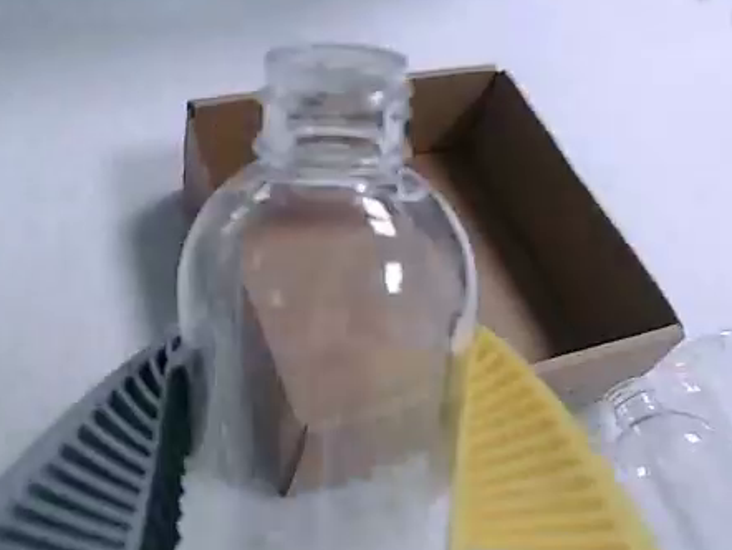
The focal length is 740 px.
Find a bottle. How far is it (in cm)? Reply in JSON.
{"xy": [327, 290], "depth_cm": 10.0}
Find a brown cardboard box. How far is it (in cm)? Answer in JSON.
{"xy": [567, 292], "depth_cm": 35.6}
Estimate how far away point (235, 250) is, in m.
0.103
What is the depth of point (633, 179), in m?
0.416
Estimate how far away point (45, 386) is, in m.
0.288
